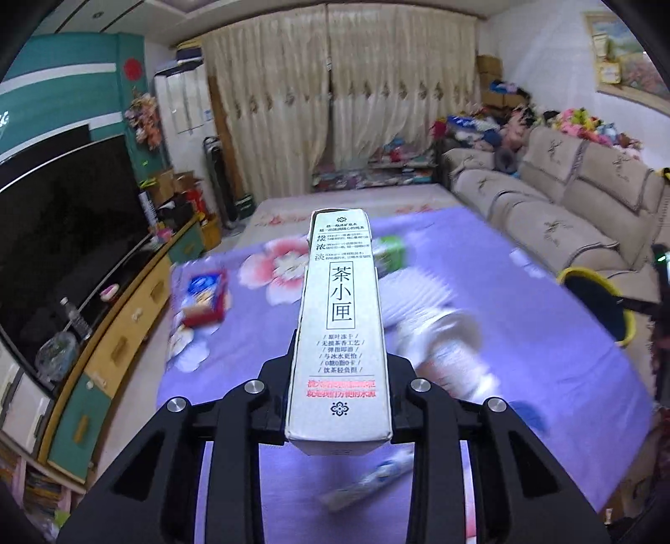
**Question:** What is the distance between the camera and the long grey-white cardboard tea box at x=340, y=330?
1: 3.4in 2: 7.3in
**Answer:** 1

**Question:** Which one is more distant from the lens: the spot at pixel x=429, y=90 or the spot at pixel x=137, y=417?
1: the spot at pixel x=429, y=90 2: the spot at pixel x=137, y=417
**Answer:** 1

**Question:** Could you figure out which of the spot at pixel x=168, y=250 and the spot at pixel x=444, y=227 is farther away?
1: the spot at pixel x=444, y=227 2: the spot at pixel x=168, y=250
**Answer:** 2

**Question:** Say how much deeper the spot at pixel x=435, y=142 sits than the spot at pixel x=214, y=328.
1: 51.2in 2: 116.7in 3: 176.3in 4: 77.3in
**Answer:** 4

